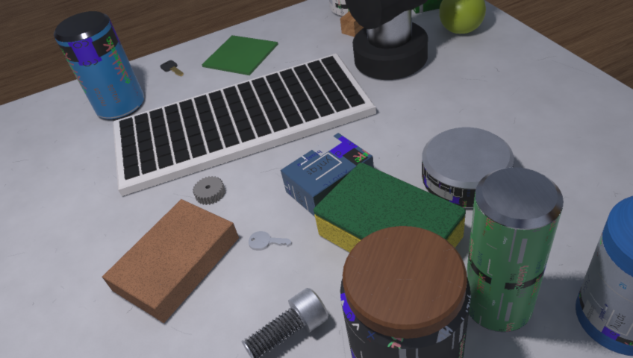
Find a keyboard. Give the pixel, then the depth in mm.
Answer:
(236, 122), 623 mm

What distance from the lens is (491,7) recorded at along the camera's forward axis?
755 mm

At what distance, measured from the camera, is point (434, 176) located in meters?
0.495

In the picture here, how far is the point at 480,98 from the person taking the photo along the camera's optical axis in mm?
615

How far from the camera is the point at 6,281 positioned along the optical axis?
51.9cm

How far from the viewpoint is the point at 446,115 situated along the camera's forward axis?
1.975 ft

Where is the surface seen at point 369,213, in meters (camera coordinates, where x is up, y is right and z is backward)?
(-0.031, 0.046, -0.467)

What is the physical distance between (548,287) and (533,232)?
0.138 m

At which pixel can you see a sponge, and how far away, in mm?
[382,208], 469 mm

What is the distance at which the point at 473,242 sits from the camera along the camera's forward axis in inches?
14.37

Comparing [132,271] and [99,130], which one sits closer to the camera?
[132,271]

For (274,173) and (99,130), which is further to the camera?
(99,130)

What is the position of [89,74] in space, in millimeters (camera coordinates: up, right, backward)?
(125, -271, -633)

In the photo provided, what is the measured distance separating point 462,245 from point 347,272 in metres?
0.171

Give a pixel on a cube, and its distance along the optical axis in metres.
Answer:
(349, 25), 0.741 metres

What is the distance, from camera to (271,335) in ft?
1.361

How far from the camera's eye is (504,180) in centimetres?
34.4

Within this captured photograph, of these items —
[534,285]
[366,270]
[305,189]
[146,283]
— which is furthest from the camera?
[305,189]

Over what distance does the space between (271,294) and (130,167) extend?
0.776ft

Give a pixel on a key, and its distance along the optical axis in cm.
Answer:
(172, 67), 75.3 cm

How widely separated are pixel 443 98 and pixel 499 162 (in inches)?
6.21
